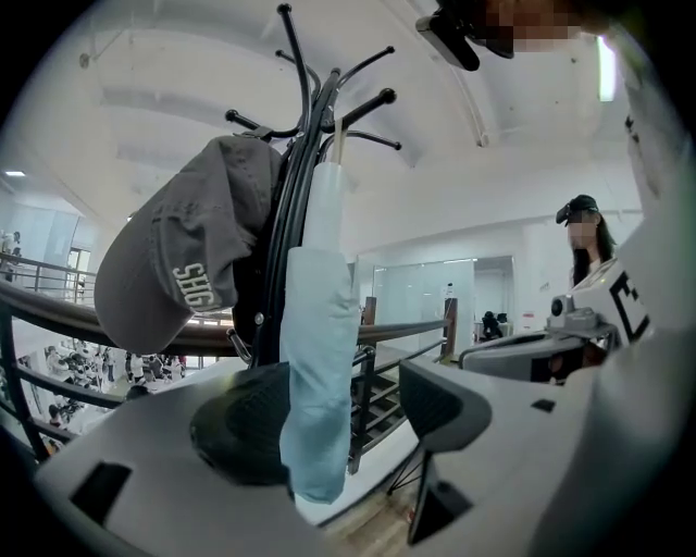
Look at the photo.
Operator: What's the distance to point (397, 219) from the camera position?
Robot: I'd estimate 247.5 centimeters.
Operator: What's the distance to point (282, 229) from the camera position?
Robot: I'd estimate 16.4 centimeters.
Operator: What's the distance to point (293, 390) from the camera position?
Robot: I'd estimate 9.3 centimeters.
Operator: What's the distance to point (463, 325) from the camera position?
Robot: I'd estimate 317.0 centimeters.
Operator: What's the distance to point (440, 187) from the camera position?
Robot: I'd estimate 201.4 centimeters.
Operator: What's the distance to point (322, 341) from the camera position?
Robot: I'd estimate 9.8 centimeters.
